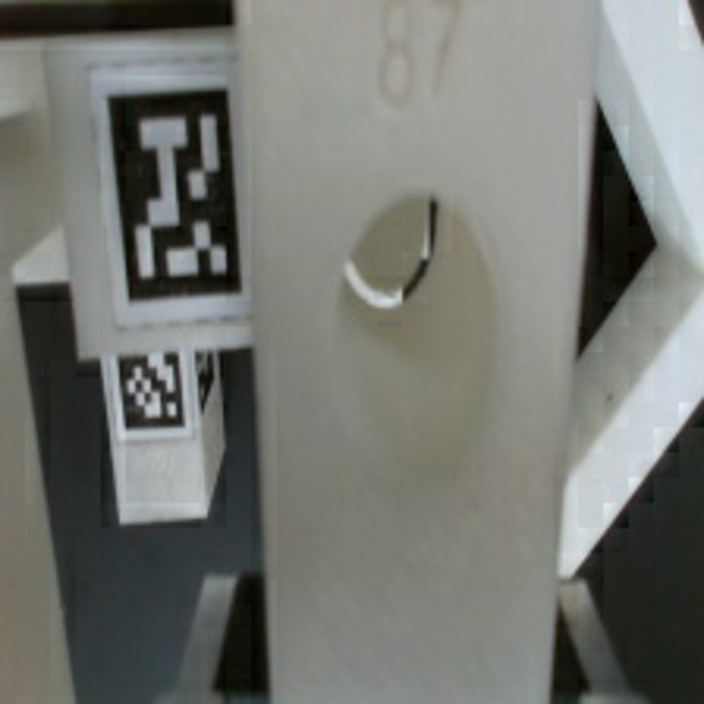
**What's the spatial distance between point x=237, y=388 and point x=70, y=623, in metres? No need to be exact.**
about 0.10 m

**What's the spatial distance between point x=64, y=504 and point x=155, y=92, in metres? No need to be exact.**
about 0.16 m

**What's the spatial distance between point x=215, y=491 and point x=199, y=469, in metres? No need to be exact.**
about 0.04 m

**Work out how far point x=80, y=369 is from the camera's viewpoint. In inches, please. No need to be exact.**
about 8 in

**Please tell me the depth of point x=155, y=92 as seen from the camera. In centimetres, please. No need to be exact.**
about 8 cm

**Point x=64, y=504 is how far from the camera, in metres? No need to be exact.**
about 0.20 m

